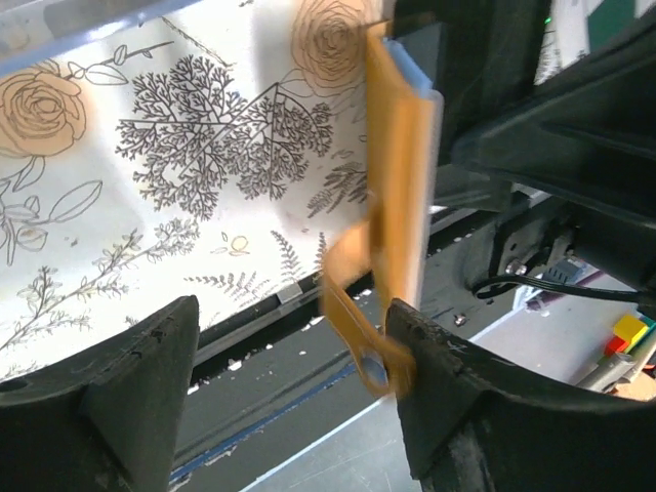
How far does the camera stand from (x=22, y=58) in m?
0.114

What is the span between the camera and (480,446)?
7.4cm

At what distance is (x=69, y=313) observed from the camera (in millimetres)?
160

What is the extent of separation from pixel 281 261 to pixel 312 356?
79 millimetres

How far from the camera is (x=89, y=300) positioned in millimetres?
162

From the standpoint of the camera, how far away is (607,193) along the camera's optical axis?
0.176m

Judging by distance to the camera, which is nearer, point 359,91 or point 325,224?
point 359,91

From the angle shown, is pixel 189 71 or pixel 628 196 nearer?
pixel 189 71

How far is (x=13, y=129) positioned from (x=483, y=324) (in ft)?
1.119

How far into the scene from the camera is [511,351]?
1.465 feet

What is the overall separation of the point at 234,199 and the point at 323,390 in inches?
6.28

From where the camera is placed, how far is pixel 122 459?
0.082 metres

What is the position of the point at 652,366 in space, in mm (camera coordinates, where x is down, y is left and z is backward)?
(185, -496, -708)

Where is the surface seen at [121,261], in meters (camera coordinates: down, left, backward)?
(0.006, 0.079, -0.162)

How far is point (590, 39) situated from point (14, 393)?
30.2 centimetres

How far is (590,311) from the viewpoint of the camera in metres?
0.520

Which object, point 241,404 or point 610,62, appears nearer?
point 610,62

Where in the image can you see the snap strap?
[361,328]
